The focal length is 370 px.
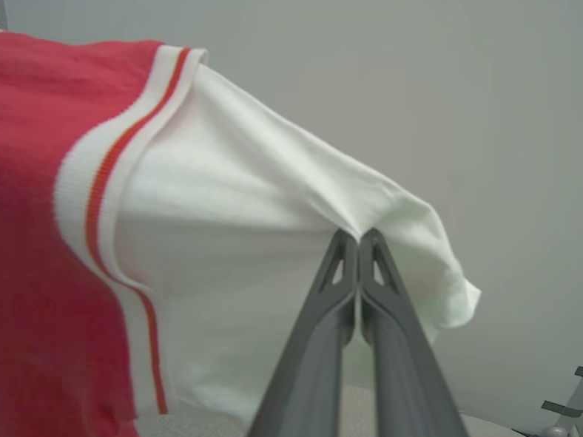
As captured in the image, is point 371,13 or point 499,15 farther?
point 371,13

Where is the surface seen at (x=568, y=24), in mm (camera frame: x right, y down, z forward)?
(313, -221, 355)

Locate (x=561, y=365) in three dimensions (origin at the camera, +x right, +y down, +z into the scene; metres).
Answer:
(0.446, 0.248, 0.546)

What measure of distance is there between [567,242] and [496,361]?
23.6cm

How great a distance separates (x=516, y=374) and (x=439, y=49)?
0.55 metres

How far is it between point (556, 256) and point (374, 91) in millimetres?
367

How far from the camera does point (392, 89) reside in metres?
0.45

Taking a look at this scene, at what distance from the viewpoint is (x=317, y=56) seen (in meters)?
0.47

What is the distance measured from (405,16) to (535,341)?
0.54m

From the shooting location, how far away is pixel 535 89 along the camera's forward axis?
40.7cm

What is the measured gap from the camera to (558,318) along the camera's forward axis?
522mm

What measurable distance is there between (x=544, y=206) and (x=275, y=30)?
448 mm

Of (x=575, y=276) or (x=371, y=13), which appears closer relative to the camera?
(x=371, y=13)

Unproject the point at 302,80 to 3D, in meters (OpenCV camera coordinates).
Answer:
(0.016, -0.186, 0.483)

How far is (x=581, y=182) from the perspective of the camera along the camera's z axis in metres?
0.44

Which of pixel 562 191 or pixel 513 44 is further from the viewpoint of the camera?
pixel 562 191

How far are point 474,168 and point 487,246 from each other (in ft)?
0.43

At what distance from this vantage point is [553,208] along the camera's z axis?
46.8 cm

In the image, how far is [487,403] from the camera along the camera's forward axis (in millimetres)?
601

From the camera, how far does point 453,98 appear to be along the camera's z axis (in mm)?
433

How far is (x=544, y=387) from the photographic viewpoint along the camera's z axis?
0.57 m
